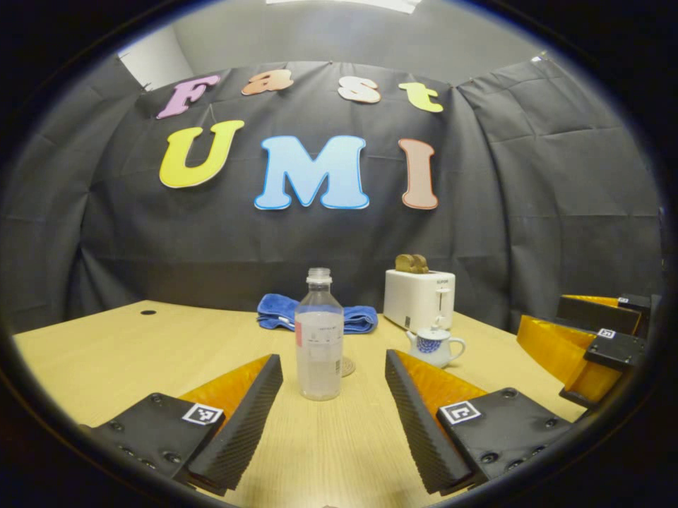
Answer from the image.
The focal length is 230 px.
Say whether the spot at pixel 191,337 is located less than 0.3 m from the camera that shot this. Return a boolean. false
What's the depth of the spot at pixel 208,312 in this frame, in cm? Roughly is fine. 65 cm
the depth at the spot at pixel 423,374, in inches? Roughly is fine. 4 in
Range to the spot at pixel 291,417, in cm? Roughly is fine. 21 cm
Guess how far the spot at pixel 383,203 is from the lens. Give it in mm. 744 mm
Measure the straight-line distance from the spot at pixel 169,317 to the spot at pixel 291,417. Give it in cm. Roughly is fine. 58 cm
